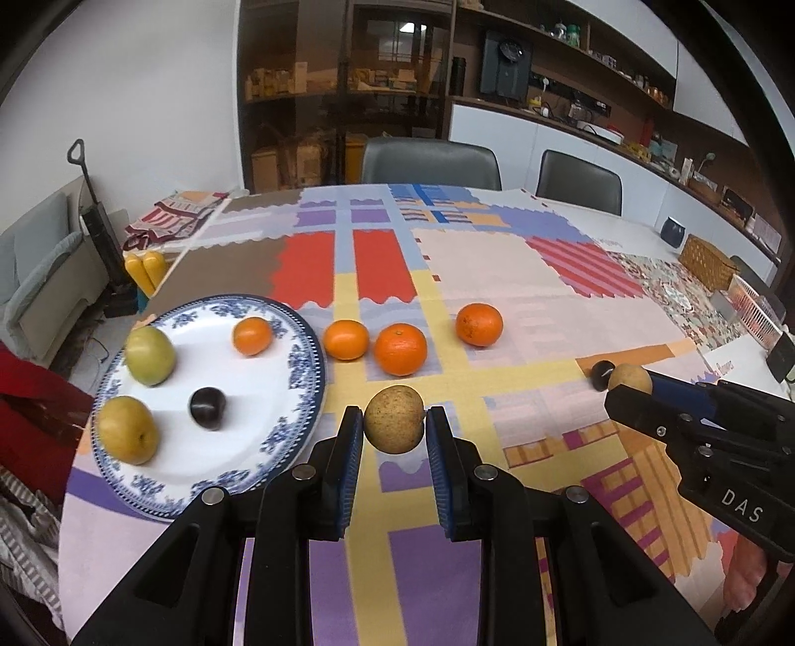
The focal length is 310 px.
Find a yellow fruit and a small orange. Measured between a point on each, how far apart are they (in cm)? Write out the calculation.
Yellow fruit: at (396, 411), depth ≈ 11.1 cm
Small orange: at (401, 346), depth ≈ 21.7 cm
Difference in the image plane ≈ 2.2 cm
Depth difference = 21.7 − 11.1 = 10.6 cm
Total distance = √(difference in the image plane² + depth difference²) = √(2.2² + 10.6²) = 10.8 cm
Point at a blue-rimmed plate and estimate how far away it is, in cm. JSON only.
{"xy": [274, 389], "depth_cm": 21.1}
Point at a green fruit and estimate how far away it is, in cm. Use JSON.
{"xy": [150, 355], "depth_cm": 18.3}
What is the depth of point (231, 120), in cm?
104.1
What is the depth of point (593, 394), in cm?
22.8
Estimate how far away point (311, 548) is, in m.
0.138
